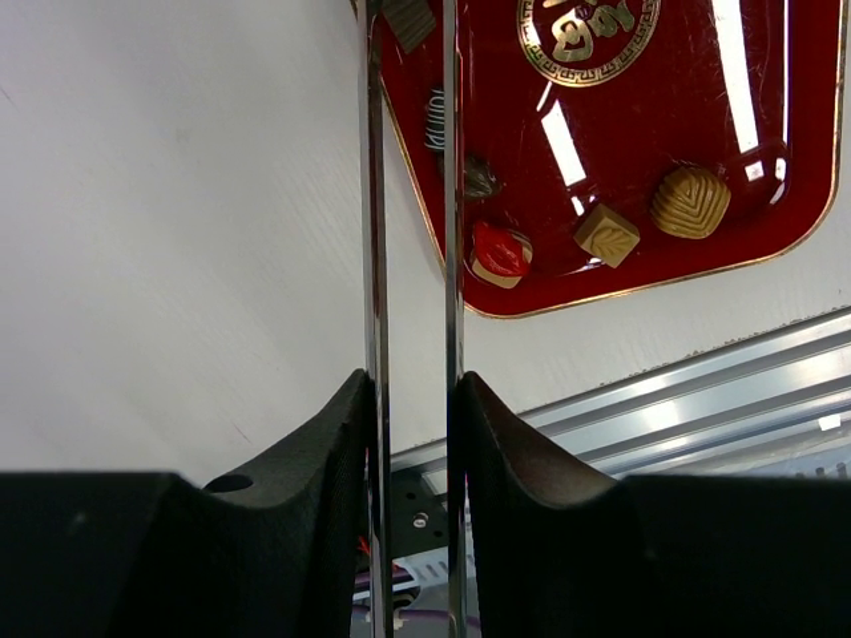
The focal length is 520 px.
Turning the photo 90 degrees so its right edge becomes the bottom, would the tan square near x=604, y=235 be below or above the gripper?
below

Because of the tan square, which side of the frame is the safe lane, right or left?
left

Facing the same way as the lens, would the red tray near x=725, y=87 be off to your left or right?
right

